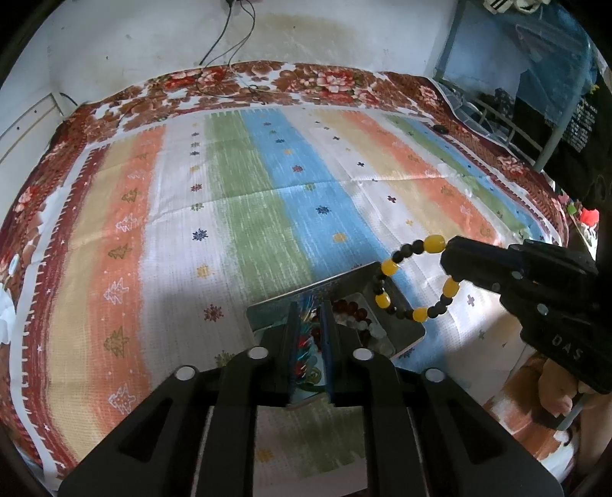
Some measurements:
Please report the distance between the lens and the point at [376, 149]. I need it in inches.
about 21.6 inches
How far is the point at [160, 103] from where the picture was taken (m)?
about 0.601 meters
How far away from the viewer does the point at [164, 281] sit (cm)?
about 25.7 centimeters
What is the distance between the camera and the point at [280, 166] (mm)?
about 435 millimeters
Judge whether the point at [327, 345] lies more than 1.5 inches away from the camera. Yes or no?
yes
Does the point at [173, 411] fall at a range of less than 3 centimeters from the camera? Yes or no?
no
